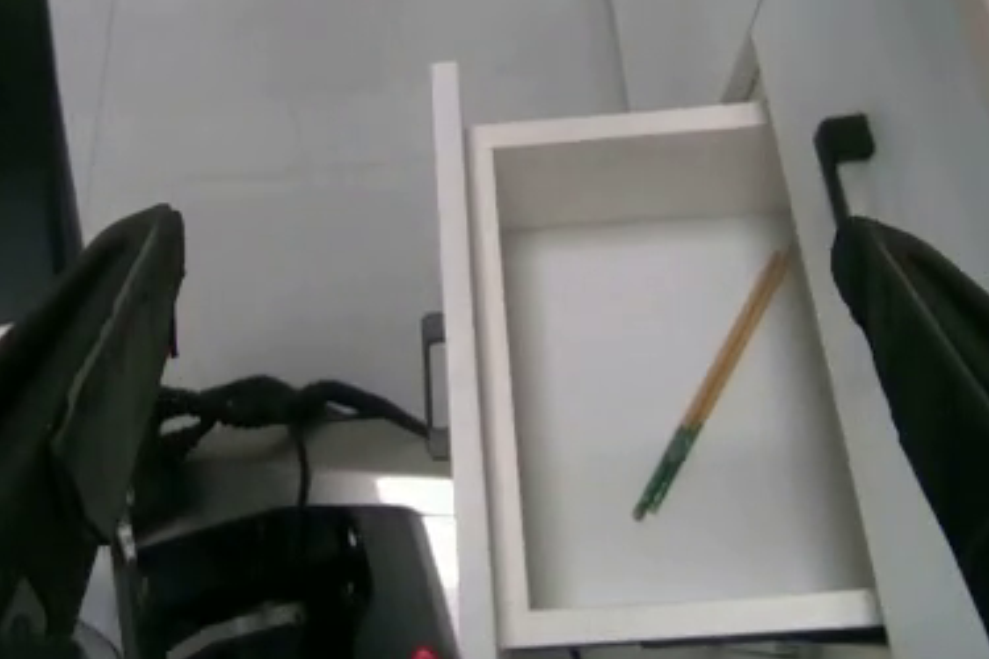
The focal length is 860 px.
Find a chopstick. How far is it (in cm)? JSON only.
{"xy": [745, 328], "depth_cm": 62.4}
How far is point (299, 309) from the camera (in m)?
1.11
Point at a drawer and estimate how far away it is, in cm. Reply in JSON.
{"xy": [615, 212], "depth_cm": 65.3}
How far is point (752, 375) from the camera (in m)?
0.61
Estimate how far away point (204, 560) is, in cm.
79.4
